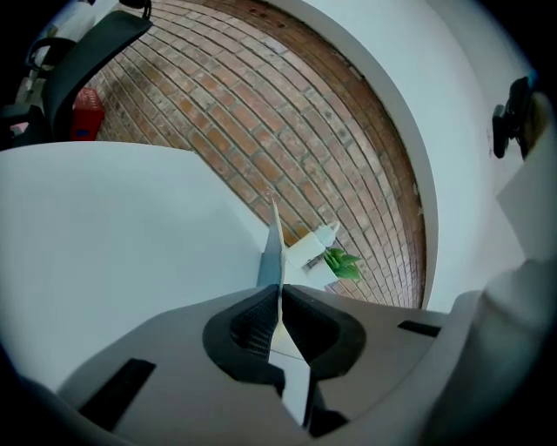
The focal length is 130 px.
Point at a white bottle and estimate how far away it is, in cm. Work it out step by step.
Location: (318, 240)
Endpoints: (307, 233), (321, 253)
Size in the image = √((321 - 307)² + (253 - 233)²) = 24 px
Real size ≈ 8.3 cm
Distance from the camera = focal length · real size / size in the image = 130 · 8.3 / 24 = 45.0 cm
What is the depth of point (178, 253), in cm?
15.3
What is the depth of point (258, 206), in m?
0.504
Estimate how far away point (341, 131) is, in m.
0.417
